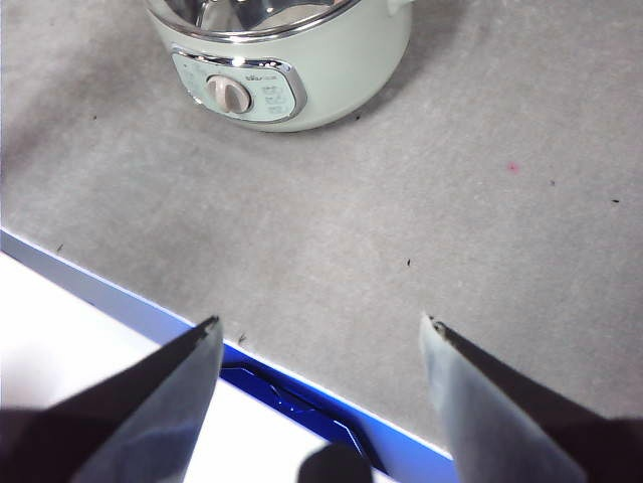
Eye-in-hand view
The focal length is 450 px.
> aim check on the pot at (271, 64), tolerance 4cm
No
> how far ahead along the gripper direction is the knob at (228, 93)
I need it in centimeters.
29.4cm
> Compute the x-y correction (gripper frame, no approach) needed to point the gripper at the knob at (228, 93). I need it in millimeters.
Left by 86mm, then up by 49mm
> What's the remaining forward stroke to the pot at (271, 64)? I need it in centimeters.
26.9cm
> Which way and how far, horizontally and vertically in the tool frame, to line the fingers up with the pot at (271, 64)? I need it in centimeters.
Left by 4.5cm, then up by 7.2cm
